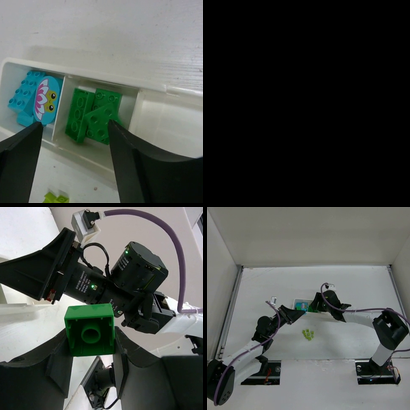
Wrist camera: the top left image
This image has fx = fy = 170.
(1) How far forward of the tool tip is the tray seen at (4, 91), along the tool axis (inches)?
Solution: I'd say 3.0 inches.
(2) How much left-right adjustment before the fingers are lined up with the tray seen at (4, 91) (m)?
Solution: Roughly 0.099 meters to the left.
